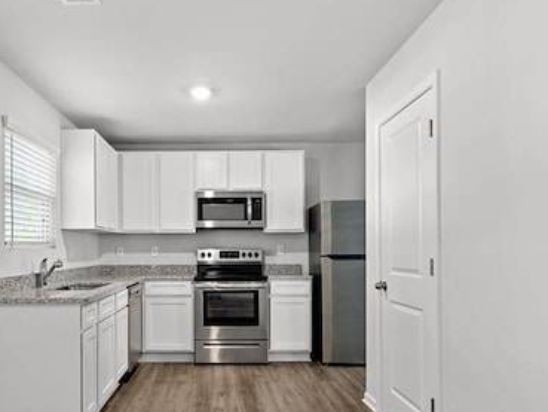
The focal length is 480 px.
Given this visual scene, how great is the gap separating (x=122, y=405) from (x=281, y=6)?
2.96m

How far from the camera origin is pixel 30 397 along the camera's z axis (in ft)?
8.54

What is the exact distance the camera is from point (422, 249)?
2.80 meters

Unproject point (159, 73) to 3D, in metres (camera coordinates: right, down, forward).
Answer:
(-0.83, -0.96, 3.41)

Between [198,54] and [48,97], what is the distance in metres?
1.56

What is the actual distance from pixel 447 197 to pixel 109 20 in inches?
79.9

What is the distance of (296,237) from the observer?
5757mm

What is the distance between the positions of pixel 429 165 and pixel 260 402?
2.18 m

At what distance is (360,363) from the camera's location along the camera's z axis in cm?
490

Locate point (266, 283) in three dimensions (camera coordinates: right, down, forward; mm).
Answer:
(-91, 817, 5009)

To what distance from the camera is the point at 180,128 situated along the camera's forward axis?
5.01m

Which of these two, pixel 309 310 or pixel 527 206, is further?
pixel 309 310

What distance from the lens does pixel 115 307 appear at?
12.0ft

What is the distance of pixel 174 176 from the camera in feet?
17.4

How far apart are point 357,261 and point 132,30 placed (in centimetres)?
321

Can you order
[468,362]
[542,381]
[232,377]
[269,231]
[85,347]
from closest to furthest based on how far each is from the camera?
[542,381] < [468,362] < [85,347] < [232,377] < [269,231]

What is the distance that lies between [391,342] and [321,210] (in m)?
2.06

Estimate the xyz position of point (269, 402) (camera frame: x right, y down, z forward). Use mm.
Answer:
(-41, 1527, 3658)

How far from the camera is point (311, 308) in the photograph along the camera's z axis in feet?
16.7

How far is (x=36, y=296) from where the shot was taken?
275 centimetres

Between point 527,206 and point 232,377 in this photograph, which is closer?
point 527,206

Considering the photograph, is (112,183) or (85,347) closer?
(85,347)

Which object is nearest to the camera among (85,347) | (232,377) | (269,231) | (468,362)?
(468,362)
